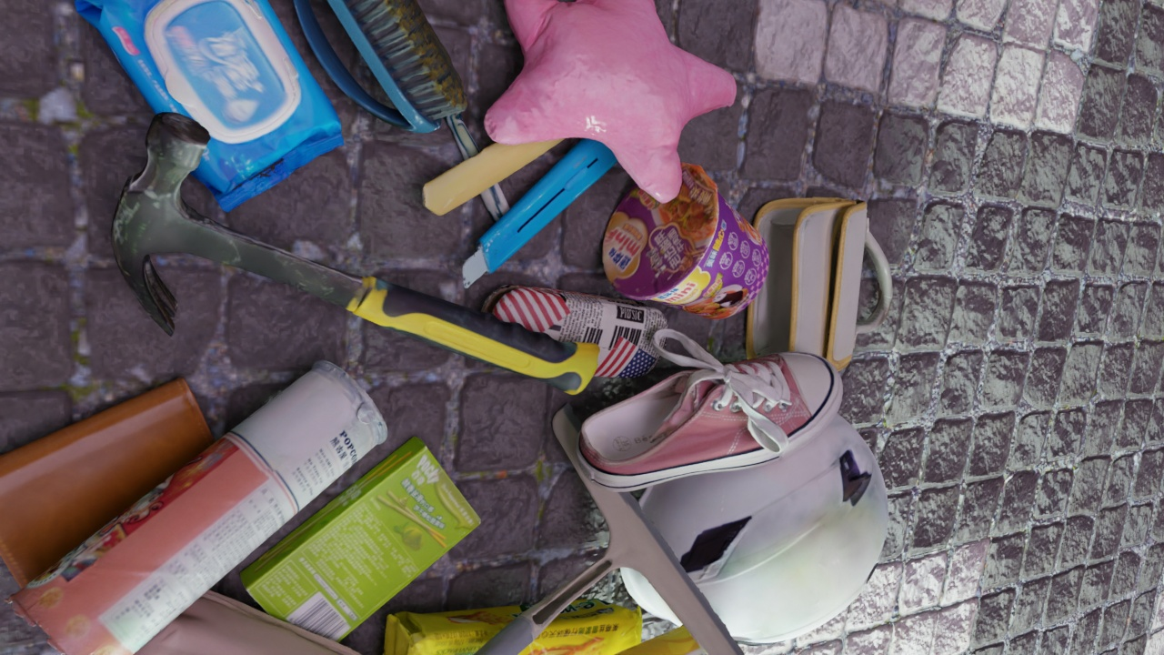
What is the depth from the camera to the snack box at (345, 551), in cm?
61.7
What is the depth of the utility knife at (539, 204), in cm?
62.3
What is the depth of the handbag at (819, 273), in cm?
78.7
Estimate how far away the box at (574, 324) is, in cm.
66.2
